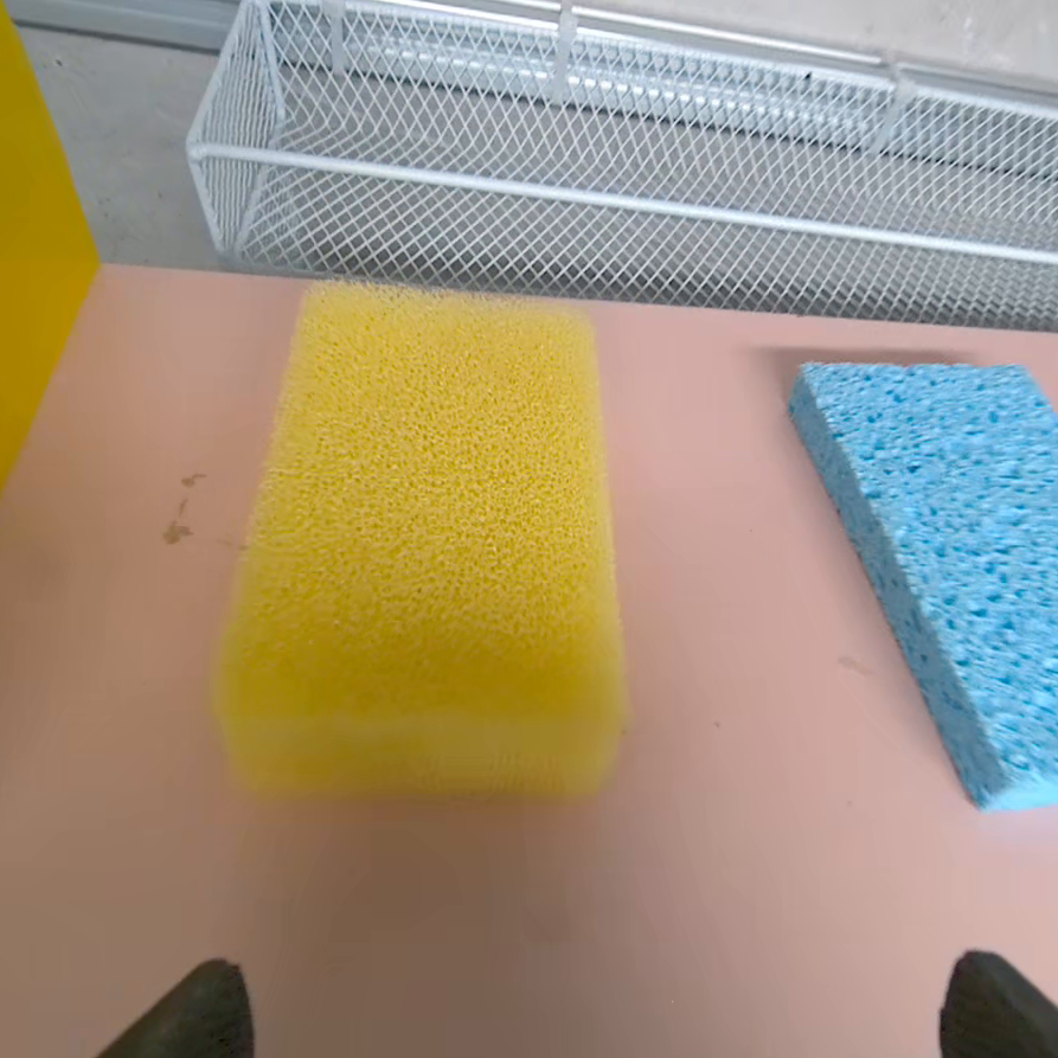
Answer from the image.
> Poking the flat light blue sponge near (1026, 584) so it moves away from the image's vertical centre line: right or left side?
left
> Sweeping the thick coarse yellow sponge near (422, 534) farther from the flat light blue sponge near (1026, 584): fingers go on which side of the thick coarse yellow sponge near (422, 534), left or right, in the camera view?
right
